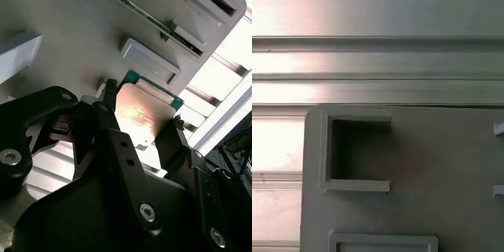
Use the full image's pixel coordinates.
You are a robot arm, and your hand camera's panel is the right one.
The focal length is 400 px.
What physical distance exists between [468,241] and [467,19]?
0.425ft

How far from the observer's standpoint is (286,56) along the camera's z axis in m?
0.238

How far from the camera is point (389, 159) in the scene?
22.3 cm

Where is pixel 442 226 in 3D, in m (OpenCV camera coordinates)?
(0.036, 0.056, 0.219)

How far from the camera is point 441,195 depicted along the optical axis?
0.726 feet

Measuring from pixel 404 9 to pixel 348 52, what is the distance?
4.2 centimetres

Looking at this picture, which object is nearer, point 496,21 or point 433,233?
point 433,233

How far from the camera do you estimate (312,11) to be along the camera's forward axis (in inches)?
9.51

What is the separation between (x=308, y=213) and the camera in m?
0.218

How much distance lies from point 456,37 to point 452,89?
0.102ft

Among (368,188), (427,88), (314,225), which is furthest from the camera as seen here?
(427,88)

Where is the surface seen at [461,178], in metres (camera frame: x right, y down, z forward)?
(0.047, 0.030, 0.223)

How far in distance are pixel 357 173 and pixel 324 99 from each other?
0.160 ft

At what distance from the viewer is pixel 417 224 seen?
8.61 inches

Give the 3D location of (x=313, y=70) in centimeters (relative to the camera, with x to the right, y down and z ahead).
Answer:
(-3.8, -3.2, 23.8)

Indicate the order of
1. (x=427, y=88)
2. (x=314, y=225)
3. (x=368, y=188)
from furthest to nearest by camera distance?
1. (x=427, y=88)
2. (x=314, y=225)
3. (x=368, y=188)

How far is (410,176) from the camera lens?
0.730 feet

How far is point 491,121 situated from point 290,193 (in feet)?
0.401

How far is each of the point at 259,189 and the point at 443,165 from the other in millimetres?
107

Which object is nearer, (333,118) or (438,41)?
(333,118)

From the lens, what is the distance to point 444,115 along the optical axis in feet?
0.749

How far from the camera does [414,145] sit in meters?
0.225

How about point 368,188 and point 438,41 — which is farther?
point 438,41
